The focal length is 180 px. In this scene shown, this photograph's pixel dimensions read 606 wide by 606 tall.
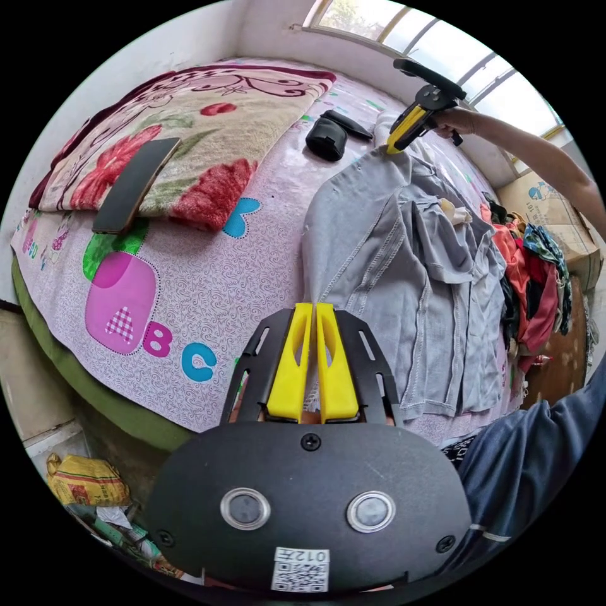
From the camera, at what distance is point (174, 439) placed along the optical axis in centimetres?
14.0

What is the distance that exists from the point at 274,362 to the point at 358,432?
0.155 feet

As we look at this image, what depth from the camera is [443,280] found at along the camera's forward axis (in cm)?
26.2

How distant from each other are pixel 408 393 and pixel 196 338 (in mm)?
288

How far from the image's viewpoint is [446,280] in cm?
26.3

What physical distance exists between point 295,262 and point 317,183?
0.502 feet

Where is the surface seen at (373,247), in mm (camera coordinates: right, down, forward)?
(90, -80, 216)

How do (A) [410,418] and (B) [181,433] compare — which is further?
(A) [410,418]

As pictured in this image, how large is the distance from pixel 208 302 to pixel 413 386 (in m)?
0.30

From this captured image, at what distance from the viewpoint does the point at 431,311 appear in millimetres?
258

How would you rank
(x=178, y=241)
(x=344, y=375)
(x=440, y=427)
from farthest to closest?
(x=440, y=427) → (x=178, y=241) → (x=344, y=375)

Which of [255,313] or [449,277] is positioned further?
[449,277]

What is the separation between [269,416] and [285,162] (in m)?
0.34

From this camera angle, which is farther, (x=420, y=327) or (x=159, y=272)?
(x=420, y=327)

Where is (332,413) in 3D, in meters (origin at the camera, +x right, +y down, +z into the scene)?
(0.011, 0.041, 0.061)

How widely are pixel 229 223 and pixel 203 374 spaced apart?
0.604 feet

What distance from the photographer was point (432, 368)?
0.779 ft

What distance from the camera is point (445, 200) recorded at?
0.934 feet

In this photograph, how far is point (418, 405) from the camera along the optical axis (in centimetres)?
21.7

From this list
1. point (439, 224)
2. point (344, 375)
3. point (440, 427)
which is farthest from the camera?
point (439, 224)

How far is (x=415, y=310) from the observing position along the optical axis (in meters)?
0.24

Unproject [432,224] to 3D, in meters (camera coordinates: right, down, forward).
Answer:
(0.259, -0.169, 0.280)

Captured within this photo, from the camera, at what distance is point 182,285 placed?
0.18 meters
